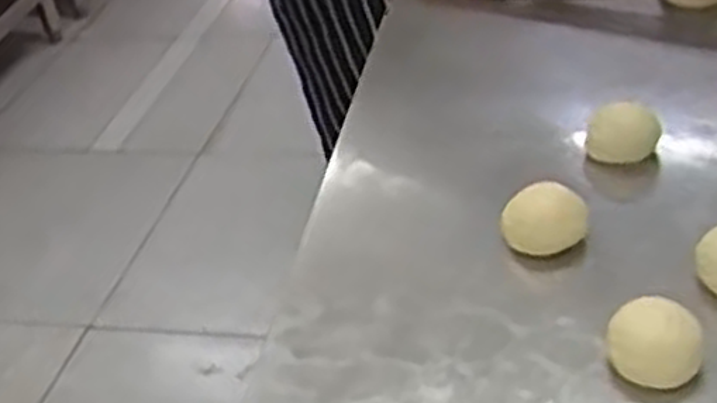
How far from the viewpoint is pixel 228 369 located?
1.838 metres

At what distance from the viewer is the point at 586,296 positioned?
58.0 cm

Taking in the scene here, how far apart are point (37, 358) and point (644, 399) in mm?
1578

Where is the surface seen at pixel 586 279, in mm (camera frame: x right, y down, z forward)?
(130, 45, 594)

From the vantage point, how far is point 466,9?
104.3cm

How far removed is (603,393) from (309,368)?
0.504 feet

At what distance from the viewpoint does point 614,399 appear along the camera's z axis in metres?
0.513

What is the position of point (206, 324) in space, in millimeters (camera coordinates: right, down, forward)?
(-282, 229, 1942)

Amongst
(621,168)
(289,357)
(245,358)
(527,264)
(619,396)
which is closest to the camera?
(619,396)

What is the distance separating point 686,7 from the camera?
87.7cm

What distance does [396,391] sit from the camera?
0.530 meters

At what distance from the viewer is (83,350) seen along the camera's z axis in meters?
1.932

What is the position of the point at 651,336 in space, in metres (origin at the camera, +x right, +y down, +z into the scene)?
(0.146, 0.067, 0.515)

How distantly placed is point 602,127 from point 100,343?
1417mm

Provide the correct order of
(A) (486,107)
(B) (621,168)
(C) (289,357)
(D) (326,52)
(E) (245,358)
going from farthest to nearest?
(E) (245,358)
(D) (326,52)
(A) (486,107)
(B) (621,168)
(C) (289,357)

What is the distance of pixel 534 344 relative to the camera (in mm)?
550

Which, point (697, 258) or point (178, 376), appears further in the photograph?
point (178, 376)

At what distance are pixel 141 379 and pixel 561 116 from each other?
4.322ft

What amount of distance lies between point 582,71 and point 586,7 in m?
0.055

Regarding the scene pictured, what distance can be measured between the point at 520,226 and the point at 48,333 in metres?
1.488

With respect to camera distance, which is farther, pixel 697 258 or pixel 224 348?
pixel 224 348

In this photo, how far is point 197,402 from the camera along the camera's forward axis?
1.802 m

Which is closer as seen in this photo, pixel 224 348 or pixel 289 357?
pixel 289 357
